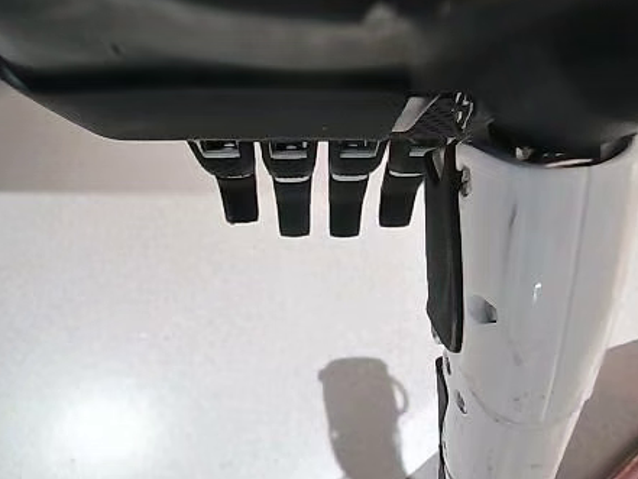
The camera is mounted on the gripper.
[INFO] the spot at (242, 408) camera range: 563 mm
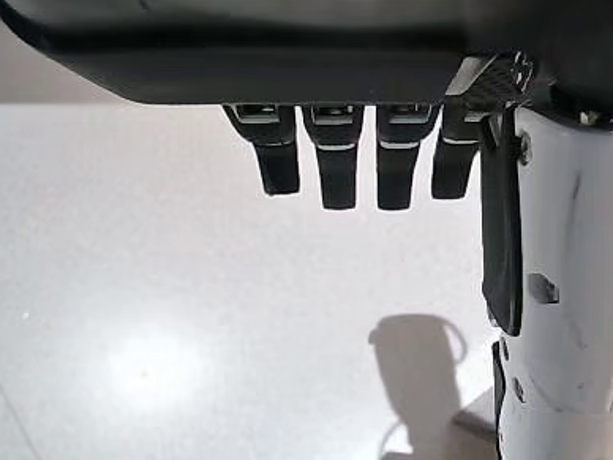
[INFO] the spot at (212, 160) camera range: 735 mm
